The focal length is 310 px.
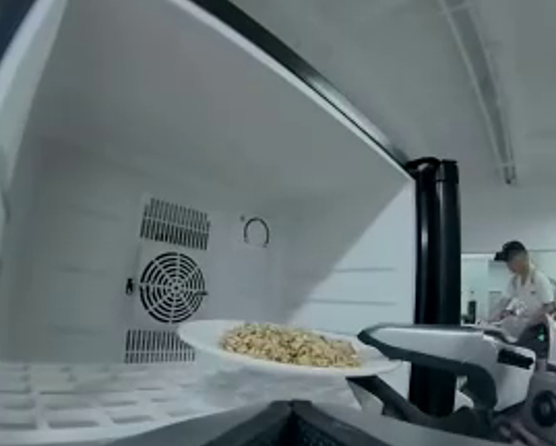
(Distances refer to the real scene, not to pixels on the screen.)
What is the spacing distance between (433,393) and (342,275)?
17.2cm

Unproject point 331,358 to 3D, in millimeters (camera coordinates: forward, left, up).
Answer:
(167, -31, -78)

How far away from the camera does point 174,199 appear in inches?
13.91

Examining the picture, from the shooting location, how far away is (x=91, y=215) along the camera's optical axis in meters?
0.29

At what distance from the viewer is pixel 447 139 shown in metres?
3.75

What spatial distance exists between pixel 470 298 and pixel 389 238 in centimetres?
559.8

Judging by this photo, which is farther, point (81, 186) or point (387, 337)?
point (81, 186)

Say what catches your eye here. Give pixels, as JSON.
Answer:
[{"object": "plate", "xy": [205, 337]}]

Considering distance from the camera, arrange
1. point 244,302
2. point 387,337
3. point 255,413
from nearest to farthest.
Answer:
point 255,413 → point 387,337 → point 244,302

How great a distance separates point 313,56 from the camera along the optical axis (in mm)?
2797

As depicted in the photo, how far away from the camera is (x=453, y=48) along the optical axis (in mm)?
2415

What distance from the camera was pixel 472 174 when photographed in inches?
176.27

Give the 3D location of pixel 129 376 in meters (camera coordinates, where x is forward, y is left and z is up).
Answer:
(0.236, 0.130, -0.132)

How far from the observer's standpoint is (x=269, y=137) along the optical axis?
27.6cm

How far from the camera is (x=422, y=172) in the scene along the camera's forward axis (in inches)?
13.77

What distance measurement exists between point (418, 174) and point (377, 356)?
24.8cm

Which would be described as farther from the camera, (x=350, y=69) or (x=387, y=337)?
(x=350, y=69)

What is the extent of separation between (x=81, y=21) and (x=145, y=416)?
228 mm
